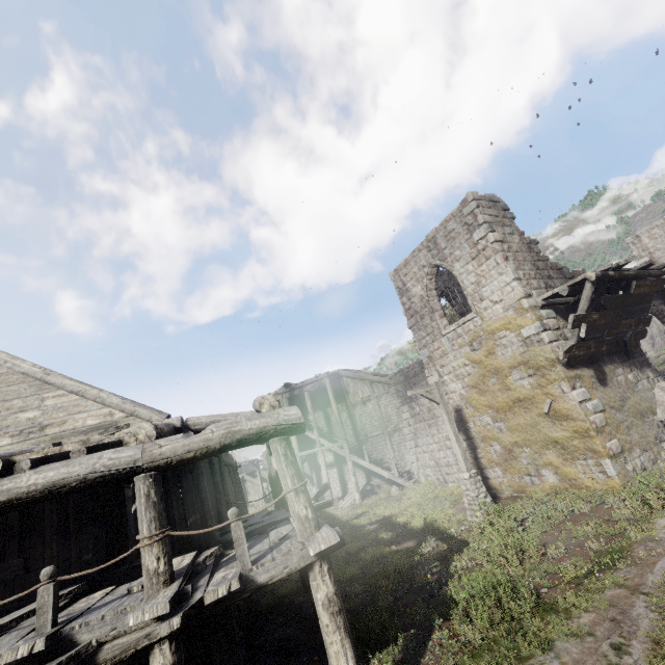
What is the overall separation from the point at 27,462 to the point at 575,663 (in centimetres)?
898

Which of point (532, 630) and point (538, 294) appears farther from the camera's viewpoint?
point (538, 294)

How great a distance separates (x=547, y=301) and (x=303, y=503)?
1106 centimetres

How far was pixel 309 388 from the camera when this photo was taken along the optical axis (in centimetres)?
2805

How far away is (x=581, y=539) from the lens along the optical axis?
8172 millimetres

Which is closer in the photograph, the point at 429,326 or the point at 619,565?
the point at 619,565

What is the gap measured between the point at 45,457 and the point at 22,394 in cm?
300

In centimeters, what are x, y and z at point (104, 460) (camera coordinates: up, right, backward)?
(-223, -395, -577)

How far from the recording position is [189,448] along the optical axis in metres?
6.04

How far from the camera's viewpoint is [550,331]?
11469mm

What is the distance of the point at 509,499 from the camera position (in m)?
12.7

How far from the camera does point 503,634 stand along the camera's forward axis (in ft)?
18.5

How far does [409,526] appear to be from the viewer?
14656 mm

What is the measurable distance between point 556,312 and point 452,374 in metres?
4.75

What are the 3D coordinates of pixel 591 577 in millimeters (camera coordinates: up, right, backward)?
(-4577, 4849, -6219)

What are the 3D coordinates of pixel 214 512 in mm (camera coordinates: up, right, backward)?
(-4909, -3212, -9055)

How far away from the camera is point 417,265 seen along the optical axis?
53.4 feet

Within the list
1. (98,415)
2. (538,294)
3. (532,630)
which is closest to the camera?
(532,630)

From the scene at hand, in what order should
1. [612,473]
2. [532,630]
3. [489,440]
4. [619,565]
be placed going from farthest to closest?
[489,440] > [612,473] > [619,565] > [532,630]

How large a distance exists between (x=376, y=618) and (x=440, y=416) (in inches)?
451

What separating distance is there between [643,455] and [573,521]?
4007mm

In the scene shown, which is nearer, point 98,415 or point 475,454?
point 98,415

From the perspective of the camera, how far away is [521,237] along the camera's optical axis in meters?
13.5
